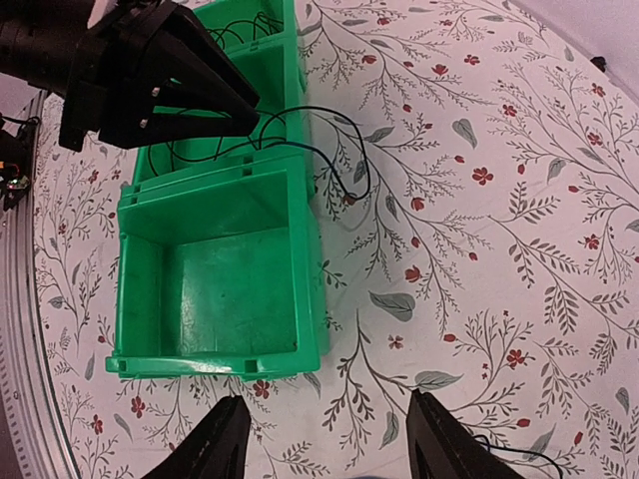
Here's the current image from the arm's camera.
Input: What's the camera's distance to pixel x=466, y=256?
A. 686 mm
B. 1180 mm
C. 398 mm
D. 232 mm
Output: D.
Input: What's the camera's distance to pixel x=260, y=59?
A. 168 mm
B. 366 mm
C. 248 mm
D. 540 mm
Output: C.
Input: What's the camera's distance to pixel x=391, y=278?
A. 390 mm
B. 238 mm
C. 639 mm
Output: B.
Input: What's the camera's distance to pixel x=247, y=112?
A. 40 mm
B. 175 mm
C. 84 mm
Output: B.
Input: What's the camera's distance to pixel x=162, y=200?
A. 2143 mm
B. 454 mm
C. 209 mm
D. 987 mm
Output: C.
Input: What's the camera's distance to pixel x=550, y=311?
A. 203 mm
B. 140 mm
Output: A.
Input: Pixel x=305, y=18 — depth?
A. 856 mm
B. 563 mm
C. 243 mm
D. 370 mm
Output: D.
